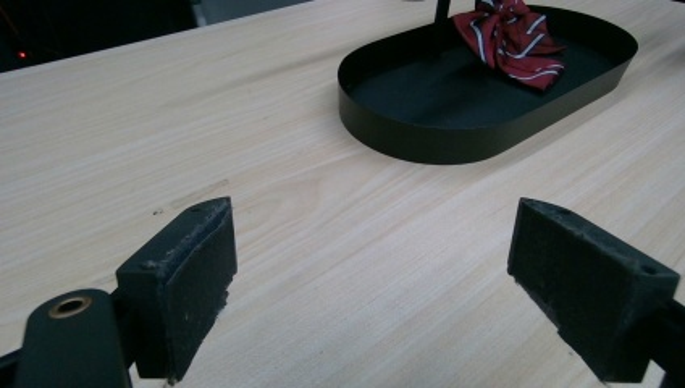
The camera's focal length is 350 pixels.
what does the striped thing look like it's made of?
it looks like it's made of soft fabric.
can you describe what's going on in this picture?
a gripper with two dark, open jaws is over a pale wood-grain tabletop, with nothing held between them. farther back there's a black oval tray with a bunched-up dark red striped cloth in it. the top left corner behind the table is mostly dark, with a small red light.
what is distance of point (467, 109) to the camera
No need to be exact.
29 cm
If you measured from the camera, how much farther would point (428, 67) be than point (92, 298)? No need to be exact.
28 cm
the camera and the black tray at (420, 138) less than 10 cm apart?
no
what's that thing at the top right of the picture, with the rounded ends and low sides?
a black oval tray
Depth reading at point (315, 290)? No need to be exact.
18 cm
